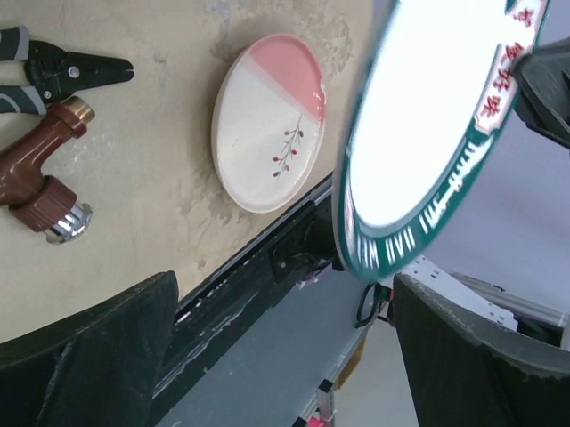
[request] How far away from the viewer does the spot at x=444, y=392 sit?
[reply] The distance between the lens and the spot at x=444, y=392 is 0.090 m.
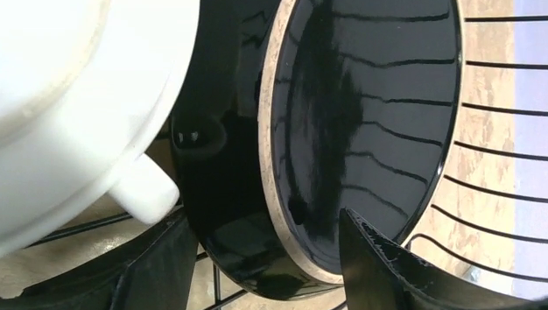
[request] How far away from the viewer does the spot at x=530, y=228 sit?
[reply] The distance between the lens and the spot at x=530, y=228 is 0.602 m.
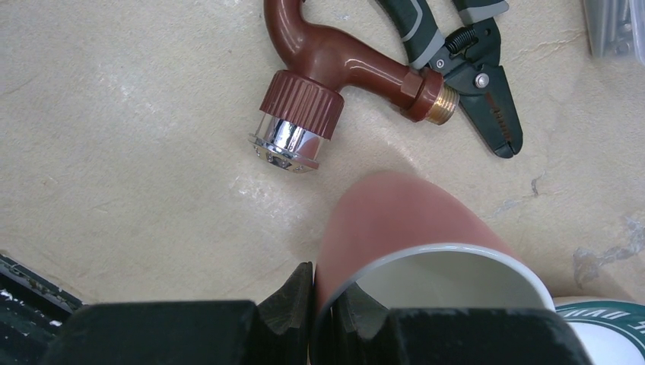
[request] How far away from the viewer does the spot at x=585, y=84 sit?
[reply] The distance between the lens and the spot at x=585, y=84 is 0.188 m.
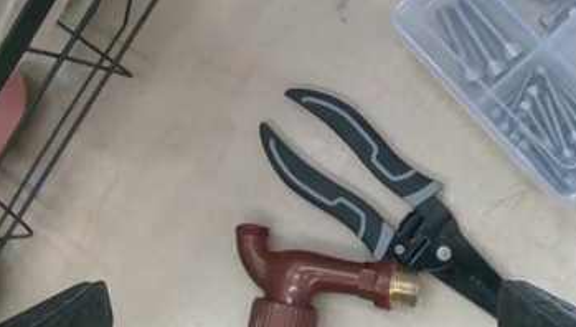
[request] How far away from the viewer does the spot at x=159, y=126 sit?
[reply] The distance between the lens and the spot at x=159, y=126 is 0.455 m.
